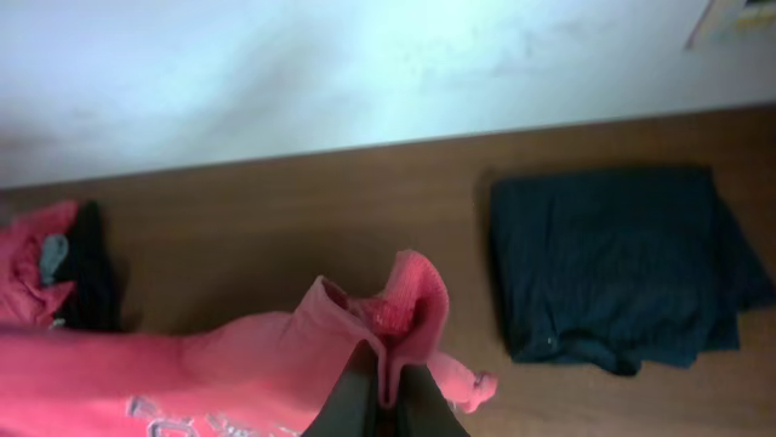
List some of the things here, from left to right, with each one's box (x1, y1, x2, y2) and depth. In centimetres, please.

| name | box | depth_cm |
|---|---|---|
| red cloth | [0, 202, 78, 327] | 64.5 |
| black cloth | [55, 202, 121, 331] | 65.2 |
| black cloth | [490, 166, 776, 375] | 47.5 |

